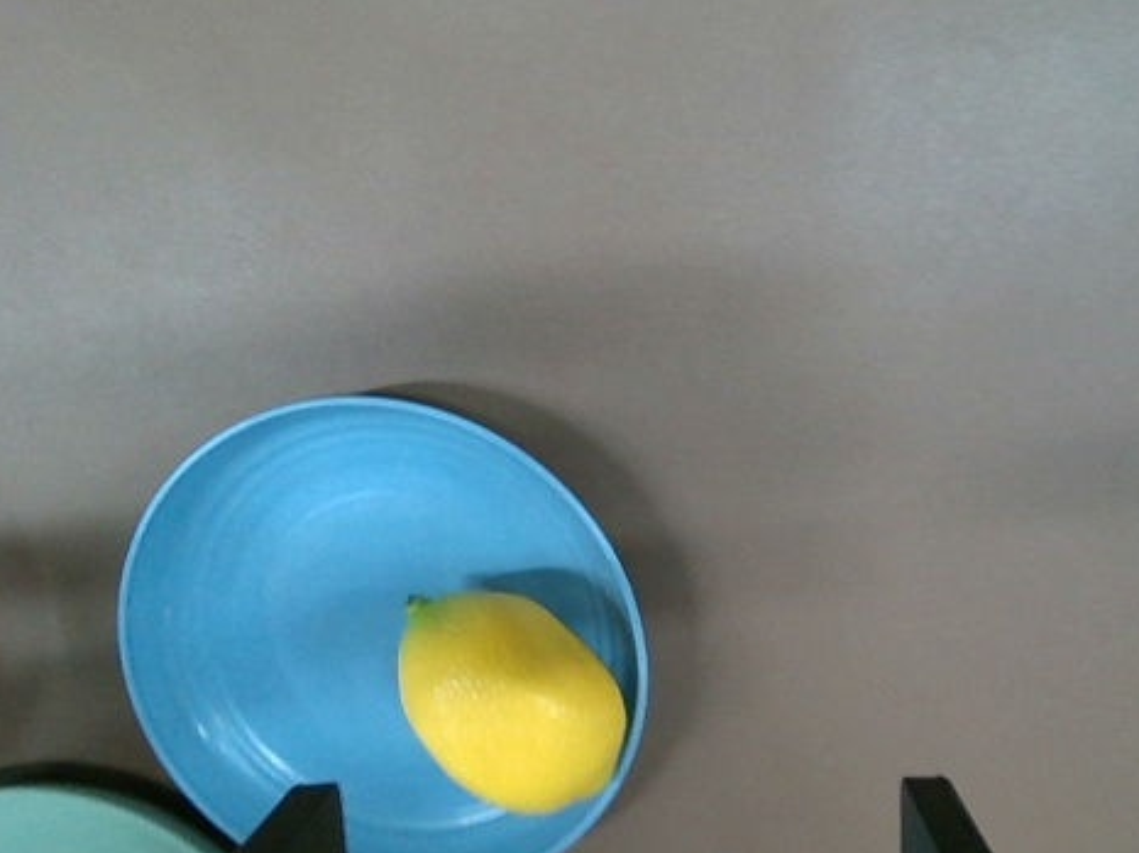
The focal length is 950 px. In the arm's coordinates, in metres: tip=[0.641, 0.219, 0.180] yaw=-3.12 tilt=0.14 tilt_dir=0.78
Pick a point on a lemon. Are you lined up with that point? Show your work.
Lemon: pixel (512, 700)
Going straight down, the gripper lands at: (705, 504)
Error right in the picture ≈ -0.058 m
Error up in the picture ≈ -0.048 m
Picture right, in the arm's axes = (cos(yaw), sin(yaw)) = (cos(-3.12), sin(-3.12)) = (-1.000, -0.022)
Picture up, in the arm's axes = (-sin(yaw), cos(yaw)) = (0.022, -1.000)
Move = error right × picture right + error up × picture up = -0.058 × (-1.000, -0.022) + (-0.048) × (0.022, -1.000) = (0.057, 0.049) m
Goal = tip + move = (0.641, 0.219) + (0.057, 0.049) = (0.698, 0.268) m
Length of the move = √(0.057² + 0.049²) = 0.075 m
Lined up (within 0.02 m)? 0.075 ≥ 0.02, so no
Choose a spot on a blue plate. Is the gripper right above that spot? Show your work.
Blue plate: pixel (282, 548)
Going straight down, the gripper lands at: (705, 504)
Error right in the picture ≈ -0.158 m
Error up in the picture ≈ -0.017 m
Picture right, in the arm's axes = (cos(yaw), sin(yaw)) = (cos(-3.12), sin(-3.12)) = (-1.000, -0.022)
Picture up, in the arm's axes = (-sin(yaw), cos(yaw)) = (0.022, -1.000)
Move = error right × picture right + error up × picture up = -0.158 × (-1.000, -0.022) + (-0.017) × (0.022, -1.000) = (0.158, 0.020) m
Goal = tip + move = (0.641, 0.219) + (0.158, 0.020) = (0.799, 0.239) m
Length of the move = √(0.158² + 0.020²) = 0.159 m
Lined up (within 0.02 m)? 0.159 ≥ 0.02, so no
